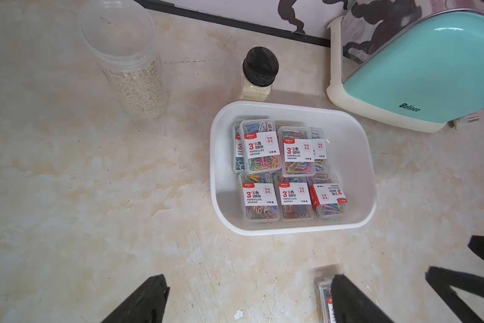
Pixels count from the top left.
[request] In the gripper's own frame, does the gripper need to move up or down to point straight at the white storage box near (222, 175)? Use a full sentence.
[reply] For pointing at the white storage box near (222, 175), the required vertical shift in the end effector's frame is down.
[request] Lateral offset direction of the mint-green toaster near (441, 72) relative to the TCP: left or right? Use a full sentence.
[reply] To center on the mint-green toaster near (441, 72), the arm must translate right.
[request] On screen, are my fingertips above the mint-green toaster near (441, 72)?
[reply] No.
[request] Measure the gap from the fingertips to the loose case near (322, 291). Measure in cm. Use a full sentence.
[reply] From the fingertips, the distance to the loose case near (322, 291) comes to 25.1 centimetres.
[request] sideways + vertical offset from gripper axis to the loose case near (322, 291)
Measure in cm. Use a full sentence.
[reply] The in-plane displacement from the gripper axis to the loose case near (322, 291) amounts to 11.3 centimetres right and 18.5 centimetres down.
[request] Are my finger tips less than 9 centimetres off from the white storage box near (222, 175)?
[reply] No
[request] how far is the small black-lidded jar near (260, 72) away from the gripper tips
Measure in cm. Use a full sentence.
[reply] The distance from the fingertips to the small black-lidded jar near (260, 72) is 21.5 centimetres.
